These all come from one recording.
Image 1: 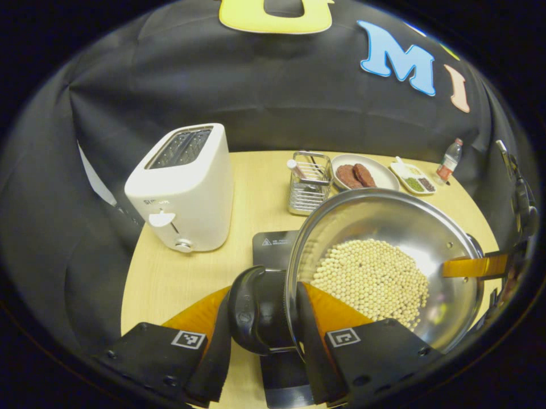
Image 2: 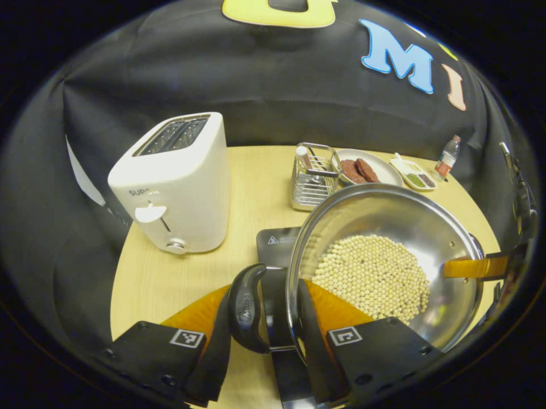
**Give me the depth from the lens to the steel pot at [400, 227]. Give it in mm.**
222 mm.

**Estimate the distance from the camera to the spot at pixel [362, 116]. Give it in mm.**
436 mm.

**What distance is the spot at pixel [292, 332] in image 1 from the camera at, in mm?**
89 mm.

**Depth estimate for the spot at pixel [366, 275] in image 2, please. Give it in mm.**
185 mm.

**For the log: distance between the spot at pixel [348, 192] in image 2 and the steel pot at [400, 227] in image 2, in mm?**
119 mm.

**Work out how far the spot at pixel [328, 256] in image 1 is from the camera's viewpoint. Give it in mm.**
210 mm.

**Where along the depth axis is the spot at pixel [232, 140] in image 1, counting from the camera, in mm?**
487 mm.

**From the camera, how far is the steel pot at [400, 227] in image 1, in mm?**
223 mm.

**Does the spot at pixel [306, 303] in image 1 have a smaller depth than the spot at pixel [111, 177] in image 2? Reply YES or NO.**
YES.

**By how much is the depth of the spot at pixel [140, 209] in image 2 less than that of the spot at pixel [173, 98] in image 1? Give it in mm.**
164 mm.

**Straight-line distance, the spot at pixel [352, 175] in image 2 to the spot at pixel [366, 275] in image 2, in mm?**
259 mm.

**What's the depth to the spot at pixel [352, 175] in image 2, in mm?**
370 mm.

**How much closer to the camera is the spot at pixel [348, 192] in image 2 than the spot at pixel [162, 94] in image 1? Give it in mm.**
124 mm.

